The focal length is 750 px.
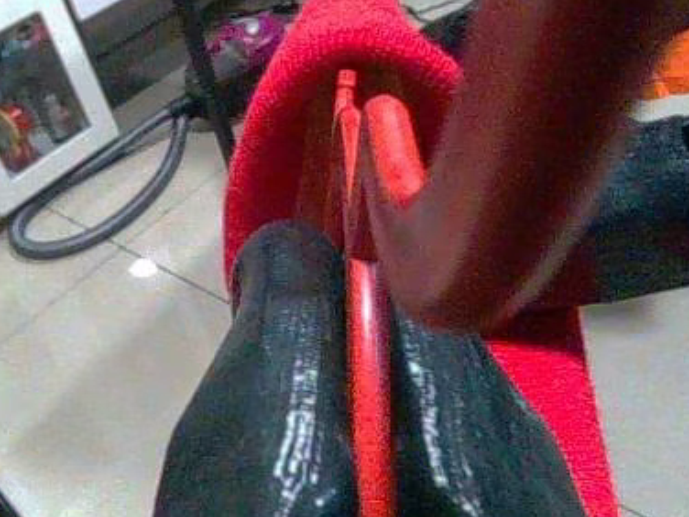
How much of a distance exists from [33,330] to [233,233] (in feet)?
4.012

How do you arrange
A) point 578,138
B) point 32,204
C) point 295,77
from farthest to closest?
point 32,204 > point 295,77 > point 578,138

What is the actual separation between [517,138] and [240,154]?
74 mm

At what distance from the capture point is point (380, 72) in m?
0.100

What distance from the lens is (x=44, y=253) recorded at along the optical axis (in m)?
1.349

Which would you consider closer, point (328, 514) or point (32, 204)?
point (328, 514)

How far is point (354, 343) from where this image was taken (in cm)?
6.8

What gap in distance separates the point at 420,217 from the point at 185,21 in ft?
3.539

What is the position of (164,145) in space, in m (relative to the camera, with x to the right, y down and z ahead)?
(-0.398, -0.244, 1.588)

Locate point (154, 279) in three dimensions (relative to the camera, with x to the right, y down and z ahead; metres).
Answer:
(-0.333, 0.040, 1.281)

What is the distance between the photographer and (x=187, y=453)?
0.064m

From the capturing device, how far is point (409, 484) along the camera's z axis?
6.1cm

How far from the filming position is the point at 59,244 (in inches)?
53.12

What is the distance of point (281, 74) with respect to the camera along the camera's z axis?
10.7 centimetres

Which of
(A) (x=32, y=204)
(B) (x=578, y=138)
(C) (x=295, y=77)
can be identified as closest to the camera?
(B) (x=578, y=138)

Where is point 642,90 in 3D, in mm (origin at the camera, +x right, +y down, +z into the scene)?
(21, -12, 53)

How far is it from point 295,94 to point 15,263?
141.6 cm

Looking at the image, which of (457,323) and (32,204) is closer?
(457,323)

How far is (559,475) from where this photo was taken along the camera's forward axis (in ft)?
0.213

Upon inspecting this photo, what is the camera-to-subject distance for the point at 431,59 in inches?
3.88

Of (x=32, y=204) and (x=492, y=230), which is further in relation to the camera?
(x=32, y=204)

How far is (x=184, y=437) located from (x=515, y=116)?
0.039 m
